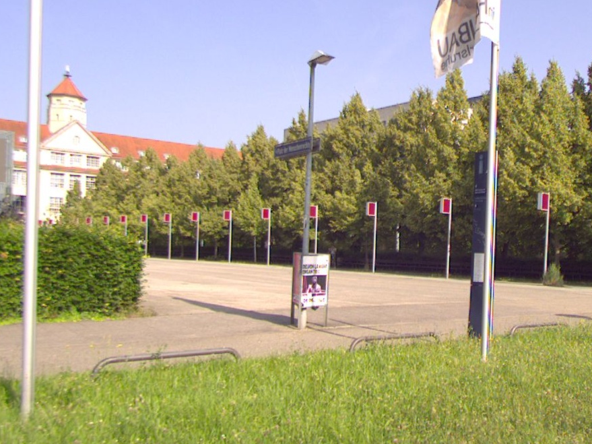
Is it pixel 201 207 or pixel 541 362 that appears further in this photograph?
pixel 201 207

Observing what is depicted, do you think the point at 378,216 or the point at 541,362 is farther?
the point at 378,216

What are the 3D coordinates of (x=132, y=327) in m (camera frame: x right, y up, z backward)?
(-2.56, -1.63, -11.05)

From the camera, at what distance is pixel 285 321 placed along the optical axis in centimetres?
1220

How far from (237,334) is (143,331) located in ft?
4.69

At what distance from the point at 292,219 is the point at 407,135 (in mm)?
18023

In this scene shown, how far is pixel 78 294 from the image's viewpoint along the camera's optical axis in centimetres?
1189

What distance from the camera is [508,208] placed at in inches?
1210

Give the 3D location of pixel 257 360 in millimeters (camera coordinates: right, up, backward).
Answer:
(-409, -1466, -7451)

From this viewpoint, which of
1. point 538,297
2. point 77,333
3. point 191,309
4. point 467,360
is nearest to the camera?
point 467,360

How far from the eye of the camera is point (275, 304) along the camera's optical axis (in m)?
15.2

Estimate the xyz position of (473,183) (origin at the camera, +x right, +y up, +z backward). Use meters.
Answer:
(9.67, 2.05, -35.47)

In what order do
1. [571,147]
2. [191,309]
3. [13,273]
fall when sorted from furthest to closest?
[571,147] → [191,309] → [13,273]

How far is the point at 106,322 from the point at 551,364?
731 cm

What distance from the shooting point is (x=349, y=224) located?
4460 cm

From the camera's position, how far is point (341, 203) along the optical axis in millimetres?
44009

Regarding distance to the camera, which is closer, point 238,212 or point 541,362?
point 541,362

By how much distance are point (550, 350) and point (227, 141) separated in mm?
68207

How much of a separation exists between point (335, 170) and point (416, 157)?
556 inches

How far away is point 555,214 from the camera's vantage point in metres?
29.4

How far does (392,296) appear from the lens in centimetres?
1828

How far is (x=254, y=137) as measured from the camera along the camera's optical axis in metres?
66.2

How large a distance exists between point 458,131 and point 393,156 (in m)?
12.9
